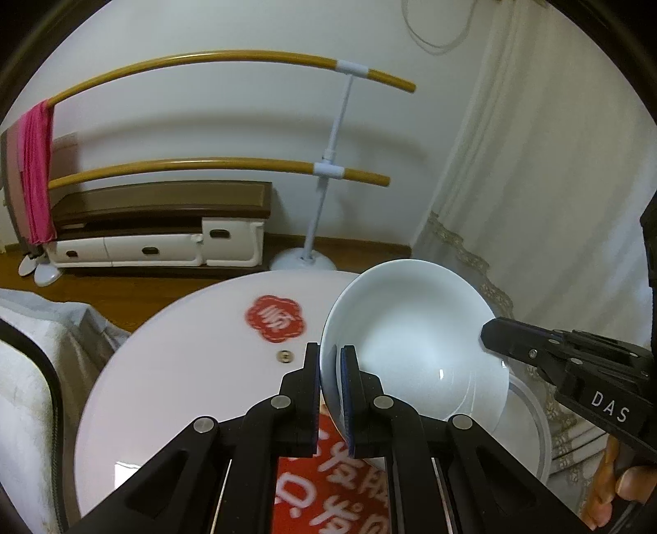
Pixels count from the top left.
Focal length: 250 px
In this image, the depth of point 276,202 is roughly 1395 mm.
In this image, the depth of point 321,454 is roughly 205 mm.
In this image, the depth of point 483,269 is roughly 1064 mm.
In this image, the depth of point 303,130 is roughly 1132 mm.
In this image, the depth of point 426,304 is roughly 160 mm.
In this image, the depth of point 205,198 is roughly 1016 mm.
